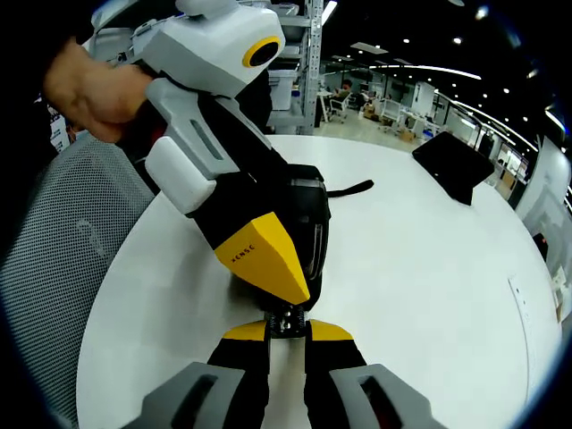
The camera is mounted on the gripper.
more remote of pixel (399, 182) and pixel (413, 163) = pixel (413, 163)
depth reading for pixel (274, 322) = 5 inches
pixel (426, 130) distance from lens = 112 inches
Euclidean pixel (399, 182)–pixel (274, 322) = 12 inches
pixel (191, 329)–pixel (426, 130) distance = 182 inches
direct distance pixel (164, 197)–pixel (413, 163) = 21 inches
